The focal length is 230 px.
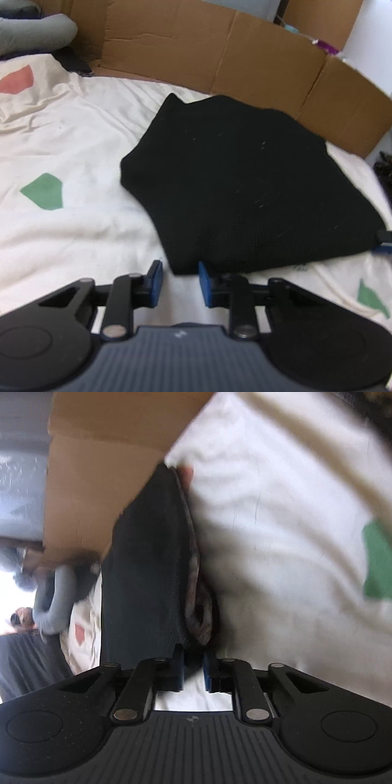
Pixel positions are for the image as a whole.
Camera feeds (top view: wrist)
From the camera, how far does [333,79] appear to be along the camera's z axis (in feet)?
1.187

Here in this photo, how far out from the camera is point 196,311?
0.463 ft

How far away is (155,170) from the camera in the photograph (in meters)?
0.191

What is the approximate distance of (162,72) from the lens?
465 millimetres

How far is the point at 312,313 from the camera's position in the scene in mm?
61

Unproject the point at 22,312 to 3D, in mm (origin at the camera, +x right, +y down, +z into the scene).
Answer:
(-58, 39, 50)

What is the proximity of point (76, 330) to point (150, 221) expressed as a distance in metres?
0.132

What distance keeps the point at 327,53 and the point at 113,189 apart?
49.8cm

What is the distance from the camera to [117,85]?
340mm

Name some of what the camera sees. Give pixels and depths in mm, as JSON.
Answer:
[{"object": "white sheet", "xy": [61, 235], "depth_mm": 149}]

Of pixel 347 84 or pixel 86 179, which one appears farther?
pixel 347 84

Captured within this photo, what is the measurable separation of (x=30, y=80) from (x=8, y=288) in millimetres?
313

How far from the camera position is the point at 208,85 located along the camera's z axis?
1.541ft

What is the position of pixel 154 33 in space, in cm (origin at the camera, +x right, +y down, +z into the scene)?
(-8.8, -37.6, 40.3)

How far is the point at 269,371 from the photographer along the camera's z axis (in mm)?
39

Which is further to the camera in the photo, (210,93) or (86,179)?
(210,93)

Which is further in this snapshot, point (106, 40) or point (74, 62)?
point (106, 40)

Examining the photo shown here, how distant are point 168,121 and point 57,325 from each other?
0.761 ft
